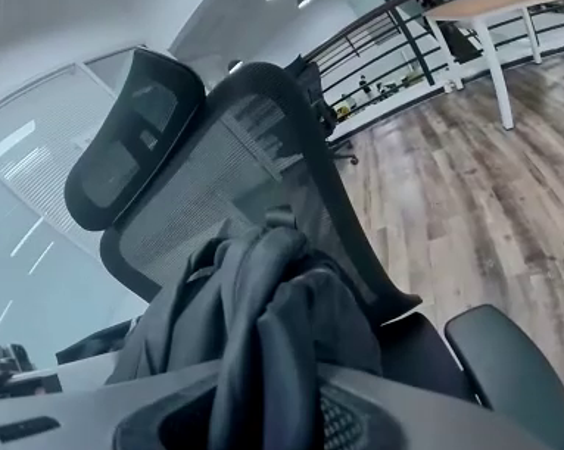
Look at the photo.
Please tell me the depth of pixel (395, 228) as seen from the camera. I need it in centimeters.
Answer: 118.0 cm
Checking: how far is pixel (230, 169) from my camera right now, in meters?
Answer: 0.324 m
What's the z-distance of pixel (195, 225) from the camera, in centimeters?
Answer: 36.3 cm
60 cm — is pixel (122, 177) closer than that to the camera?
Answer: yep
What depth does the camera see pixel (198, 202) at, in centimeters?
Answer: 34.9 cm
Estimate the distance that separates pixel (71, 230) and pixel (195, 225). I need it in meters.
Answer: 1.276 m
